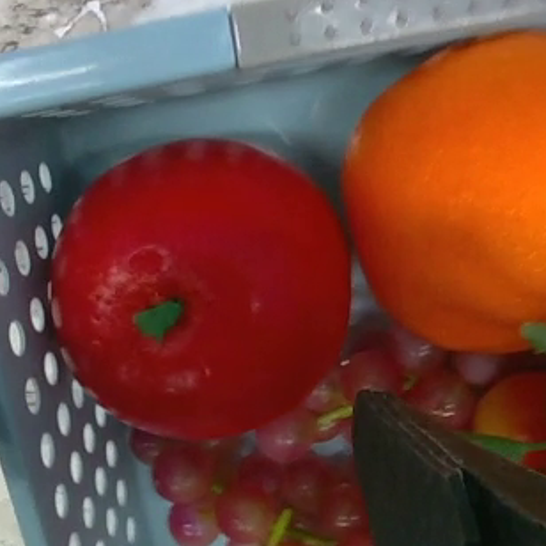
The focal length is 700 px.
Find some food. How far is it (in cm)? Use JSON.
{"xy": [514, 172], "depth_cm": 14.0}
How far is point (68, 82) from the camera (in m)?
0.127
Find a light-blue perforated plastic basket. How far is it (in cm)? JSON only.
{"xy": [11, 137], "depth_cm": 17.0}
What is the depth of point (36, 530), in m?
0.161
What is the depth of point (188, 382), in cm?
15.7
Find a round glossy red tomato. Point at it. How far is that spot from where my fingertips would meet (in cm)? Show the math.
Where the fingertips would meet: pixel (169, 404), depth ≈ 14.9 cm
Round glossy red tomato: pixel (204, 263), depth ≈ 15.1 cm
Forward = object depth - fingertip depth = 15.1 - 14.9 = 0.2 cm
Right of the fingertips ≈ 0.7 cm
Down from the fingertips ≈ -3.0 cm
Total distance = √(forward² + right² + down²) = √(0.2² + 0.7² + (-3.0)²) = 3.1 cm
